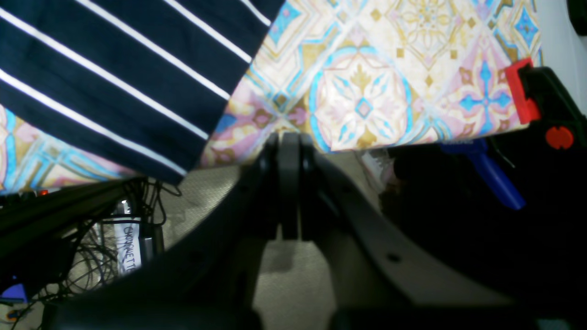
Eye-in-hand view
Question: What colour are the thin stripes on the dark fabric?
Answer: White

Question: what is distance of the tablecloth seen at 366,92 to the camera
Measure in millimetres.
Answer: Around 181 millimetres.

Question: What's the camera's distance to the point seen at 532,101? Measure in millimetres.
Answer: The camera is 221 millimetres from the point seen at 532,101.

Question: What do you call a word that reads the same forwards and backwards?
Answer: A palindrome

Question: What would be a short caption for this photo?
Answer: Striped fabric on a patterned tile-print surface

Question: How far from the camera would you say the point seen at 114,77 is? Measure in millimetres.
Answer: That's 131 millimetres.

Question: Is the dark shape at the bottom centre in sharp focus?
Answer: No, it's blurry

